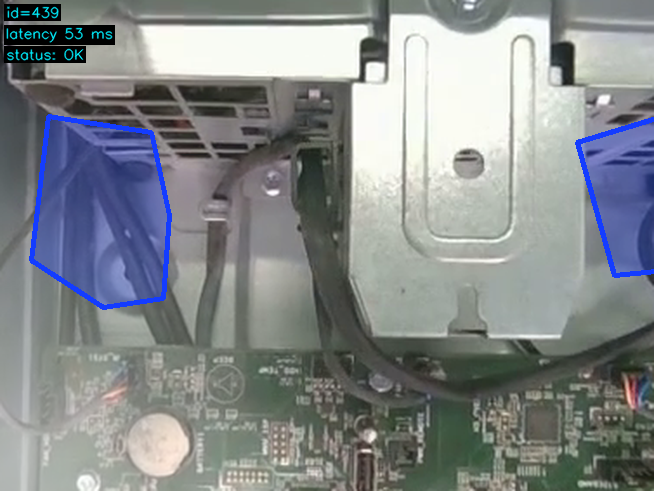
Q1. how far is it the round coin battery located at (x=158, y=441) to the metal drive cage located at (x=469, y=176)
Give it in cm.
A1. 13.0 centimetres

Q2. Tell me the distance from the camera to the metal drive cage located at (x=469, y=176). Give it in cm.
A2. 14.6 centimetres

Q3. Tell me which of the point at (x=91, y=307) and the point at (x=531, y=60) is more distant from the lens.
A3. the point at (x=91, y=307)

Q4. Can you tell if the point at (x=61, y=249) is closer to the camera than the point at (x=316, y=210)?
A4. no

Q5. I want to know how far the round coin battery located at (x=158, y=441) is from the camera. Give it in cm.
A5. 21.1 centimetres

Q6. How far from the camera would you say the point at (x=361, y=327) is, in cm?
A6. 15.1 centimetres

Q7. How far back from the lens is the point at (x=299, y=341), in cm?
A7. 23.4 centimetres

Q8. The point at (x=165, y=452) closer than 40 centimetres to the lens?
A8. yes

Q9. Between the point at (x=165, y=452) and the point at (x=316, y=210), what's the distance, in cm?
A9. 10.3 centimetres

